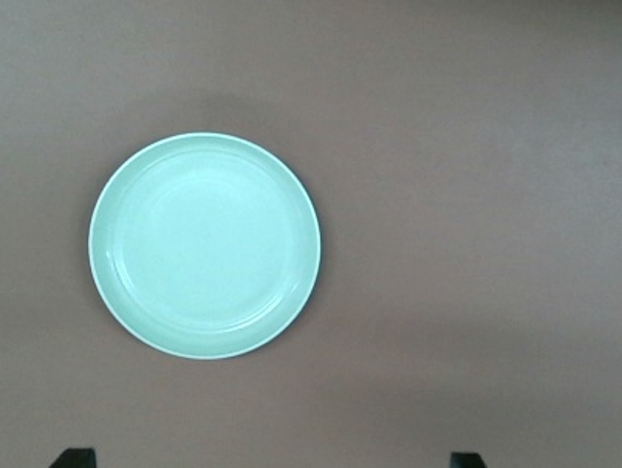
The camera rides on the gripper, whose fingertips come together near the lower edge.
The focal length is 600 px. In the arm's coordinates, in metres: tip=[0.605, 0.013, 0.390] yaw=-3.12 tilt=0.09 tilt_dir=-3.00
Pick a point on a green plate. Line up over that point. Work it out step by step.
Green plate: at (205, 245)
Spot straight below the gripper: (266, 268)
Offset right in the image ~ -0.055 m
Offset up in the image ~ 0.022 m
Image right, in the arm's axes = (cos(yaw), sin(yaw)) = (cos(-3.12), sin(-3.12)) = (-1.000, -0.022)
Image up, in the arm's axes = (-sin(yaw), cos(yaw)) = (0.022, -1.000)
Move = offset right * image right + offset up * image up = -0.055 * (-1.000, -0.022) + 0.022 * (0.022, -1.000) = (0.055, -0.021) m
New position = tip + move = (0.605, 0.013) + (0.055, -0.021) = (0.660, -0.008) m
Length of the move = sqrt(0.055**2 + (-0.021)**2) = 0.059 m
Already lined up (within 0.02 m)? 0.059 >= 0.02, so no
